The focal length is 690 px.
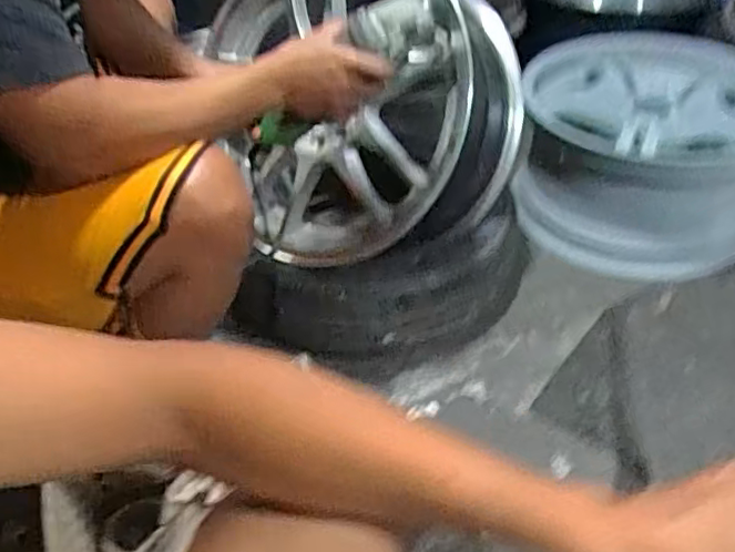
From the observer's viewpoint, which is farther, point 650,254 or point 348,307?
point 650,254

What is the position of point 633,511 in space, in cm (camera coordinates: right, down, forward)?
(13.3, 11.8, 34.1)

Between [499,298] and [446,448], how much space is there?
2.525 ft

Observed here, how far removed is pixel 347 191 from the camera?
101.0cm

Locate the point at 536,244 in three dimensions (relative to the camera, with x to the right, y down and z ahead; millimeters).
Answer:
(313, -58, 1276)

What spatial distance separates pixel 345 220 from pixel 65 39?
1.646 feet

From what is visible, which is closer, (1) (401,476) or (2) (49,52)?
(1) (401,476)

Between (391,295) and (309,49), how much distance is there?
371 millimetres

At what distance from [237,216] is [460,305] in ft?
1.51

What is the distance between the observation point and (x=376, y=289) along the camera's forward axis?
101.3cm

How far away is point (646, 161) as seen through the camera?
1.10 meters

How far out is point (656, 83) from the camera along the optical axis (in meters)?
1.33

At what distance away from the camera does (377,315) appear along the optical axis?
1014 mm

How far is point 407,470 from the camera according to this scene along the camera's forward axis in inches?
13.65

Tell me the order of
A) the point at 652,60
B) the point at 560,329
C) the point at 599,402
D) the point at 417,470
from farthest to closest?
1. the point at 652,60
2. the point at 560,329
3. the point at 599,402
4. the point at 417,470

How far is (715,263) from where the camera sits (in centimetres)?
118.9

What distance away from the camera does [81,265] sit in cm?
69.2

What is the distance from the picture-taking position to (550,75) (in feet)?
4.48

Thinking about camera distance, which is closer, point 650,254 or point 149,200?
point 149,200

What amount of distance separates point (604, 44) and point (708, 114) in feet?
0.83

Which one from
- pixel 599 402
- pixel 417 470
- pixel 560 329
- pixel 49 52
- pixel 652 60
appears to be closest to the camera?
pixel 417 470

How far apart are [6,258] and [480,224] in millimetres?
661

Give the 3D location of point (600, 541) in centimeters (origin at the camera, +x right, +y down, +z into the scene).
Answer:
(11.3, 12.9, 33.0)
